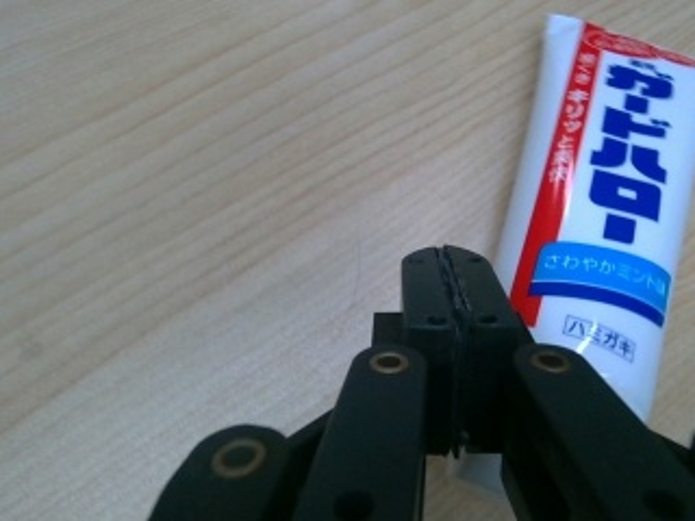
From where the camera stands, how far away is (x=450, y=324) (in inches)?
2.96

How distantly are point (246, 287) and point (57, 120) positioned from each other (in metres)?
0.087

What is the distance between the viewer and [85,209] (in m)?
0.148

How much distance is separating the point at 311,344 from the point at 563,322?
0.215 feet

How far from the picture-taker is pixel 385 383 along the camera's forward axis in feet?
0.219

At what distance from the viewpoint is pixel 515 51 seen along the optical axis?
162 mm

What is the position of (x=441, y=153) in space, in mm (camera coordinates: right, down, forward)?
(31, -34, 149)

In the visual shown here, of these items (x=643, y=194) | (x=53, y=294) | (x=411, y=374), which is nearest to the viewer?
(x=411, y=374)

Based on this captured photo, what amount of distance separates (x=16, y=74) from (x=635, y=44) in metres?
0.202

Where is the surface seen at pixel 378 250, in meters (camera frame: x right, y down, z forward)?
(0.010, -0.003, 0.138)

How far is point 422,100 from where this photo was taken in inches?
6.14

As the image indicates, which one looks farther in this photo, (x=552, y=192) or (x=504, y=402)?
(x=552, y=192)

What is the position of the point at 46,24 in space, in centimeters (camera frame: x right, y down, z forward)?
(-10.6, -8.3, 17.5)

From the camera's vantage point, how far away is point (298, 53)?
16.6 cm

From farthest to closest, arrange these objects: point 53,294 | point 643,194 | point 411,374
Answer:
point 53,294 → point 643,194 → point 411,374

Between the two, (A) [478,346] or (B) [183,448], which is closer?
(A) [478,346]

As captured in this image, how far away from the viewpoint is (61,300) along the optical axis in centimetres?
13.8

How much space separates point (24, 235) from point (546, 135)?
0.155 metres

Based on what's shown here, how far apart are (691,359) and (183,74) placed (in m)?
0.181

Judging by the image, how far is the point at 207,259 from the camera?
0.140m

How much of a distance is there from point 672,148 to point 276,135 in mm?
118

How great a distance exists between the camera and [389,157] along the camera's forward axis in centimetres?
14.9
